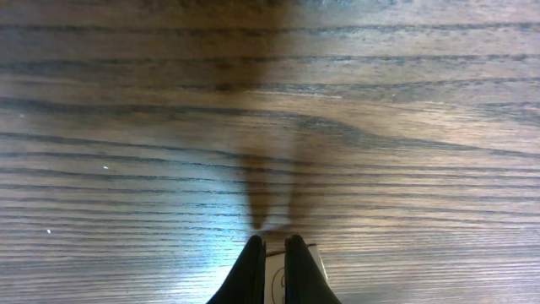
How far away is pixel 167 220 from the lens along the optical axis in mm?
93

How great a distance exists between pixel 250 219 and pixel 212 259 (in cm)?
3.0

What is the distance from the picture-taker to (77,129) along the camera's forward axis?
0.222 feet

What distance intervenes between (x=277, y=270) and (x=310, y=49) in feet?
0.268

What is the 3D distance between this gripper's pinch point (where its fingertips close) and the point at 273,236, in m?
0.011

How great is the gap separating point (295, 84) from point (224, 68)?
1.7cm

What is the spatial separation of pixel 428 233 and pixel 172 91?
0.379 ft

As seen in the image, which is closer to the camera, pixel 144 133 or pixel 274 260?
pixel 144 133

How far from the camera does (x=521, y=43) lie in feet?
0.215

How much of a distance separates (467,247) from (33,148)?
17.1 centimetres

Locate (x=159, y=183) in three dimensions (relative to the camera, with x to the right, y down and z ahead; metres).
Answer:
(-0.034, 0.009, 0.082)

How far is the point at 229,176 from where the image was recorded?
8.3cm

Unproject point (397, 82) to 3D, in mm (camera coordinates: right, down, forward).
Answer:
(32, -18, 69)

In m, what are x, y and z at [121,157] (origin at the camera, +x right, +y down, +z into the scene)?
(-0.041, 0.001, 0.075)

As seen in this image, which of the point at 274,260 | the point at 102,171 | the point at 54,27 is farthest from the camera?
the point at 274,260

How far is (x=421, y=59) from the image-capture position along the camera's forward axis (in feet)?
0.215

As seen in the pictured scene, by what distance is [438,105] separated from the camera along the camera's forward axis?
7.5cm

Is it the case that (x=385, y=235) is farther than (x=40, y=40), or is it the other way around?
(x=385, y=235)

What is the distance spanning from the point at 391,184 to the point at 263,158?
46 mm

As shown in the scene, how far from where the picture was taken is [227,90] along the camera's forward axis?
0.214 ft

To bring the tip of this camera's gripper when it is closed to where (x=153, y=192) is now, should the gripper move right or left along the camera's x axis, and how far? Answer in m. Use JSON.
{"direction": "left", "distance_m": 0.035}

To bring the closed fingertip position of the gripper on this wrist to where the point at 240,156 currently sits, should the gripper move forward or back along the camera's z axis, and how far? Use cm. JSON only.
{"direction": "back", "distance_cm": 1.7}

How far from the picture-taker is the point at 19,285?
0.109 metres

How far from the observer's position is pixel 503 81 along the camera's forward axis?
72 mm

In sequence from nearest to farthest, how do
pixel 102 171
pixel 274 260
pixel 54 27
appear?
pixel 54 27
pixel 102 171
pixel 274 260

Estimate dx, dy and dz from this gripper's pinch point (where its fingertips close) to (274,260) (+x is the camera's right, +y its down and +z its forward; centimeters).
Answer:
(0.2, 0.9, 1.3)

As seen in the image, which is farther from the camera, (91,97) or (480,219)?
(480,219)
